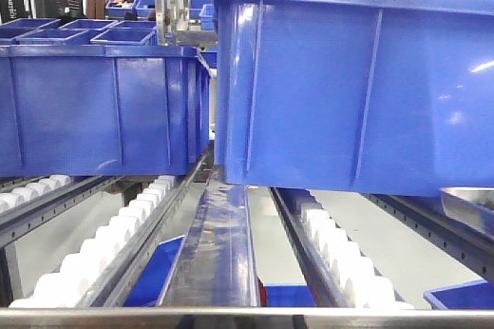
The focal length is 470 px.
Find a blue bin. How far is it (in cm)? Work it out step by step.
Pixel: (101, 109)
Opposite edges: (70, 46), (70, 173)
Size in the image = 173 - 46 = 127 px
Real size ≈ 16.5 cm
Depth = focal length · real size / size in the image = 470 · 16.5 / 127 = 61.1 cm
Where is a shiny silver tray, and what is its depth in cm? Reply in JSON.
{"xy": [477, 209], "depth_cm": 37.5}
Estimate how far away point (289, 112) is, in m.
0.419
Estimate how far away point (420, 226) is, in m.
0.509
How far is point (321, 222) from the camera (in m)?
0.425
